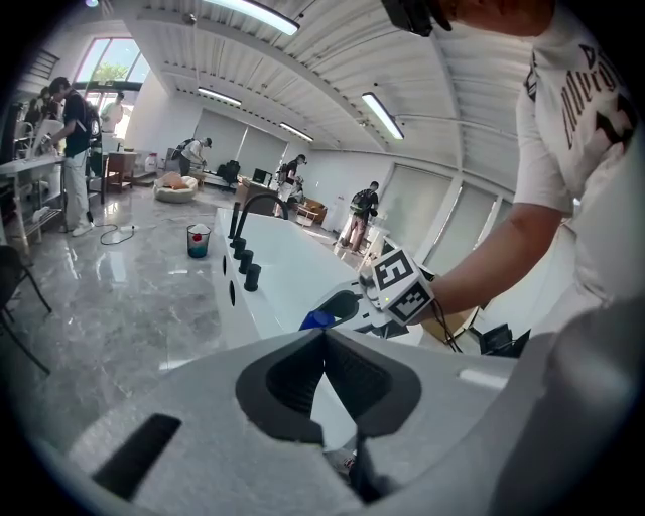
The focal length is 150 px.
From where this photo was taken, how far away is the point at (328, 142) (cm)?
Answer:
434.7 centimeters
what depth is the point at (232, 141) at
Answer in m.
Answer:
3.852 meters
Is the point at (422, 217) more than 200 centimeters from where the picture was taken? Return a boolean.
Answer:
true
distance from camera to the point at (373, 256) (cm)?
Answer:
382.0 centimeters
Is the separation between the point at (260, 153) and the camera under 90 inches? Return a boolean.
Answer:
false
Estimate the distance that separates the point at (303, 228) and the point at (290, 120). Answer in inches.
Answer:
137.7 inches
